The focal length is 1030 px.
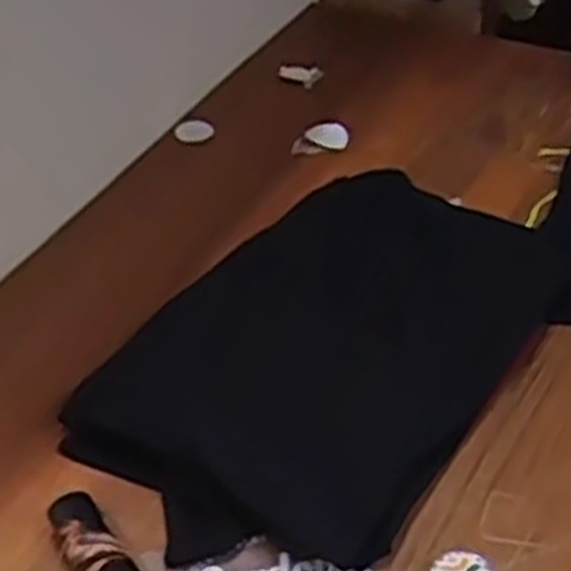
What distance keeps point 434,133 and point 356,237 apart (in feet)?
0.81

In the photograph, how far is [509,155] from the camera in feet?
5.02

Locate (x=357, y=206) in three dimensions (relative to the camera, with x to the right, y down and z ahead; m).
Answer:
(0.099, -0.106, 1.421)

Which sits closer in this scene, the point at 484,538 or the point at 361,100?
the point at 484,538

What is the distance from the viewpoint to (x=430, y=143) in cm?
158.2

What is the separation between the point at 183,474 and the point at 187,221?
0.53 m

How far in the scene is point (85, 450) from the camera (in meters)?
1.07

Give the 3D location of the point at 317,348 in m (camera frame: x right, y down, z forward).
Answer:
(0.048, 0.095, 1.565)

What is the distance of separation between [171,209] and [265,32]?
1.432 ft

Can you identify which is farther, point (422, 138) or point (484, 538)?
point (422, 138)

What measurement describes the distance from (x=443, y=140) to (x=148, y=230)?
0.47m

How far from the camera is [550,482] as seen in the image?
3.327 ft

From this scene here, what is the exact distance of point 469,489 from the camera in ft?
3.29

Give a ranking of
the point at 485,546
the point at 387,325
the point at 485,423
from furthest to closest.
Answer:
the point at 387,325 > the point at 485,423 > the point at 485,546

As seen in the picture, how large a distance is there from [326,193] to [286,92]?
0.31 metres

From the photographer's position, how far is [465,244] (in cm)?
146.2

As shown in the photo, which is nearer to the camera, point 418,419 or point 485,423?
point 485,423

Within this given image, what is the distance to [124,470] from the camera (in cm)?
104.8

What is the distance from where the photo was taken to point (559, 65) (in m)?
1.70

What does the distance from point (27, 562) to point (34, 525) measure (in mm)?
46

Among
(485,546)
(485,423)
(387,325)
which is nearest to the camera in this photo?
(485,546)

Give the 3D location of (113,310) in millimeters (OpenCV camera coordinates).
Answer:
(-220, 34, 1370)

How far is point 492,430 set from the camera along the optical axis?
107.4cm
